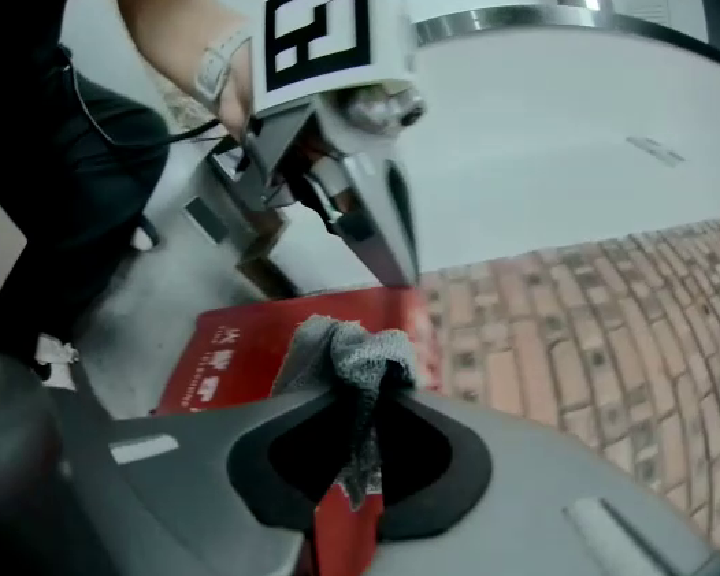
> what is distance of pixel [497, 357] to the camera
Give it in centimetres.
32.1
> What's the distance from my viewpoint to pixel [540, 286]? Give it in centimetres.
35.4
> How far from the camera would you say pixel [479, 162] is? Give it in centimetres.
36.0
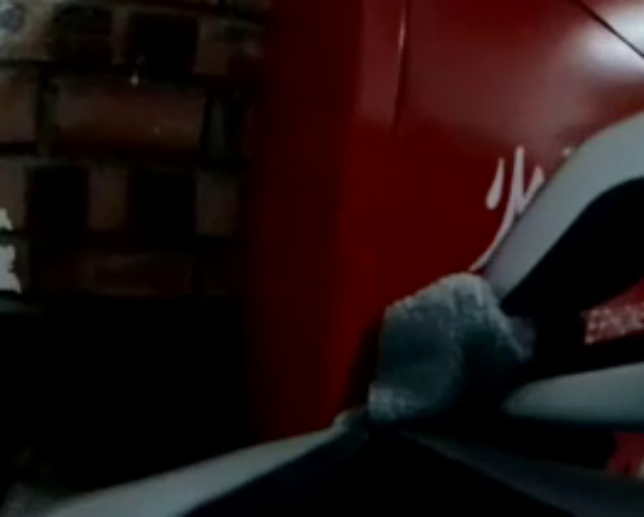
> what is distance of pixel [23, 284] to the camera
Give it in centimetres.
24.3
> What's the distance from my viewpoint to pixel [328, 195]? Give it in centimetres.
11.3
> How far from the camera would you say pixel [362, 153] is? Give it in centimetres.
10.3
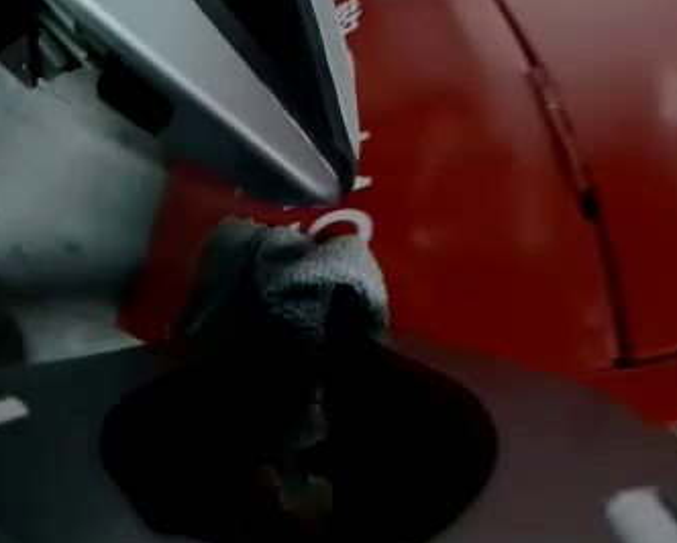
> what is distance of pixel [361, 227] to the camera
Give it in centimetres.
11.7
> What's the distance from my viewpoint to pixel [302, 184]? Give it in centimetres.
7.6
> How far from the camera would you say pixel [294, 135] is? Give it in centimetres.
7.1
